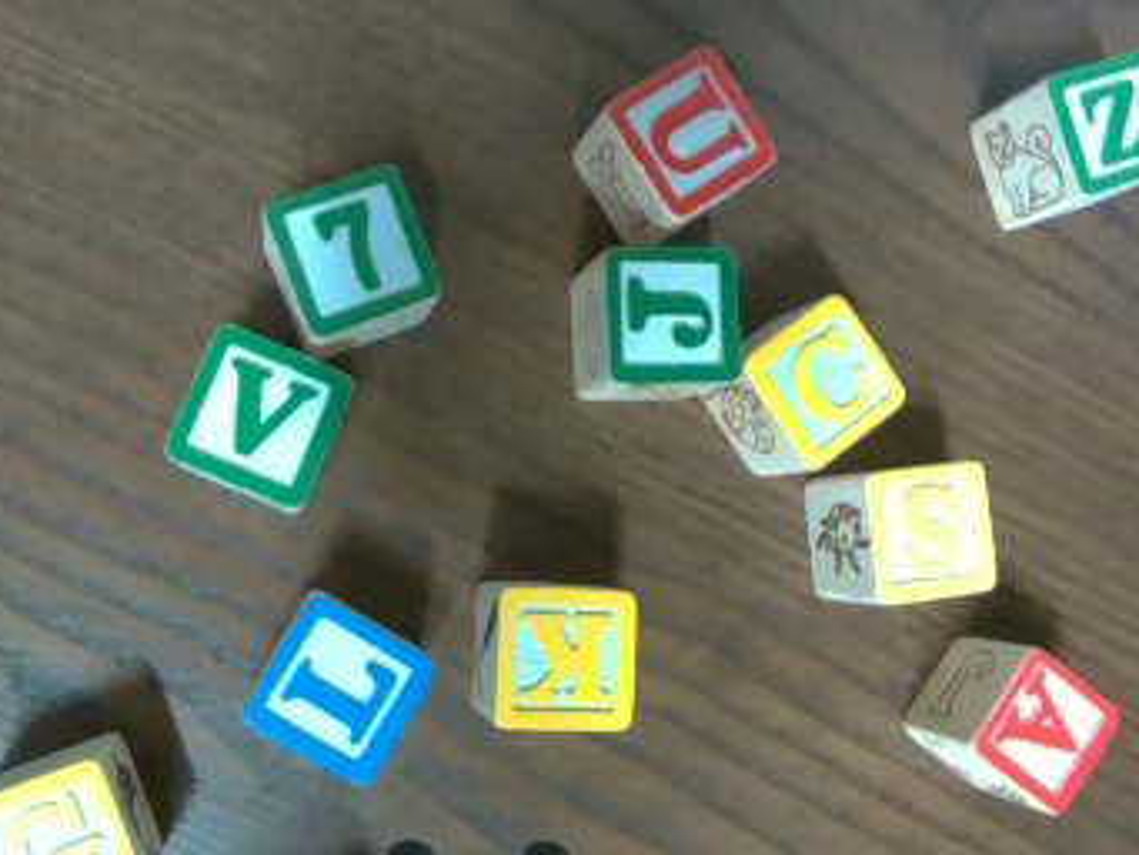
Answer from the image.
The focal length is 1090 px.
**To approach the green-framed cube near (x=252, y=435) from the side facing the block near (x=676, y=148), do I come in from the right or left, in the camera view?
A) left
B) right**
B)

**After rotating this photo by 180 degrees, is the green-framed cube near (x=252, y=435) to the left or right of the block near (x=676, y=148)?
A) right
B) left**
A)

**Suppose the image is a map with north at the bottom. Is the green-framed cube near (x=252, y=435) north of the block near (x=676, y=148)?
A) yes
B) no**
A)

